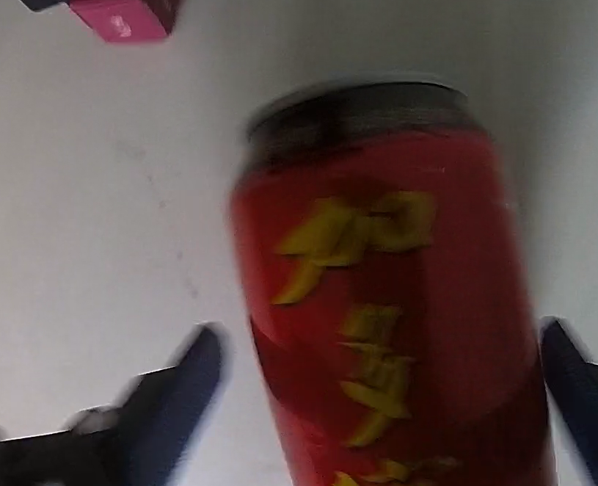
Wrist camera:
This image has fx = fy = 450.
Input: Compare the point at (515, 476) with the point at (145, 136): which one is closer to the camera?
Output: the point at (515, 476)
Input: Work out how far the point at (563, 222) is from the camera's viewpoint.
Output: 13.5 cm
Input: Calculate the distance from the point at (558, 162) to the point at (276, 76).
Output: 10.4 cm
Input: Give me the difference in range between the point at (133, 269) and the point at (186, 439), the first being farther.
Output: 6.8 cm
Input: Depth of the point at (558, 162) from the viewer?
Output: 13.6 cm
Input: How far from the camera would you say the point at (276, 76) is?
Output: 15.2 cm
Input: What distance is there between the point at (186, 439) and the point at (515, 476)?
Output: 7.2 cm
